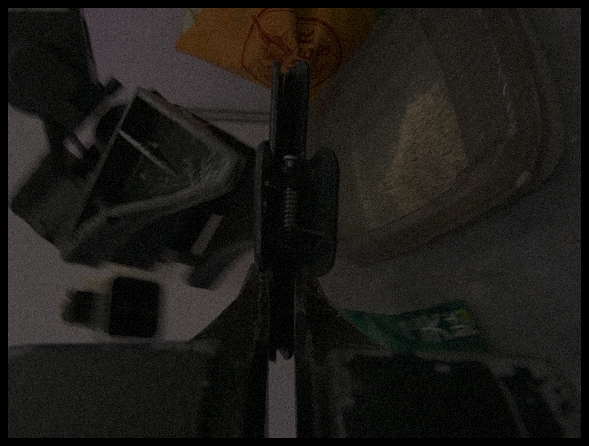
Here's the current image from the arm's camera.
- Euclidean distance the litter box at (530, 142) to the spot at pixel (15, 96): 14.1 in.
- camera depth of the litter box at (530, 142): 11.6 in.
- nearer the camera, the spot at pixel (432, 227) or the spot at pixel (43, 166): The spot at pixel (43, 166).
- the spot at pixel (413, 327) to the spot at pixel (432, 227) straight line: 4.2 in.
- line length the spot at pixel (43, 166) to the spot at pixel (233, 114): 31.7 in.
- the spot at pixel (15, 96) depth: 9.3 in.
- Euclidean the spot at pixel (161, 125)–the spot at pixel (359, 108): 18.4 in.
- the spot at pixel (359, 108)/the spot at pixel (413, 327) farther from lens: The spot at pixel (359, 108).
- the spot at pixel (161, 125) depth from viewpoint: 7.0 in.
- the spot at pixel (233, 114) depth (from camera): 40.5 in.
